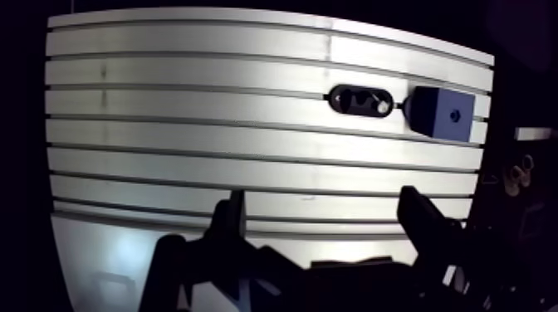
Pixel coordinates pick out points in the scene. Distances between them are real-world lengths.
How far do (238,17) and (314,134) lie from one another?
0.211m

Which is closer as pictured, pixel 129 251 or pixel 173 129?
pixel 173 129

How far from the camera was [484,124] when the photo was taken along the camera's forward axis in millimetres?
491

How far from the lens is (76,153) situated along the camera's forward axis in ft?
1.541

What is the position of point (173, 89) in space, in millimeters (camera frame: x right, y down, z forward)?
(-142, -106, 459)

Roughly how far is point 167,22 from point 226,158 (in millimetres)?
229

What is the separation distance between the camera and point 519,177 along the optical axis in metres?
1.467

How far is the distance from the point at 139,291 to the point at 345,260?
1.241 feet

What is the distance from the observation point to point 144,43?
1.427 feet

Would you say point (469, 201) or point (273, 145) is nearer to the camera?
point (273, 145)

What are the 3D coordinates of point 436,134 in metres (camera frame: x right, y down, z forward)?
(0.247, -0.036, 0.417)

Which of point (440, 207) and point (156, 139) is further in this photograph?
point (440, 207)

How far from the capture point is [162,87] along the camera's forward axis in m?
0.458

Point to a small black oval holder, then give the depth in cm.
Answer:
(360, 100), 45.9 cm

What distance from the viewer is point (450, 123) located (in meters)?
0.414

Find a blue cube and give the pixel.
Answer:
[441, 112]

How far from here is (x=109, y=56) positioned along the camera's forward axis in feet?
1.445

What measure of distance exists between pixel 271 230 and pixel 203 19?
0.350m

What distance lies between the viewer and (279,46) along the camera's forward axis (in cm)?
44.7
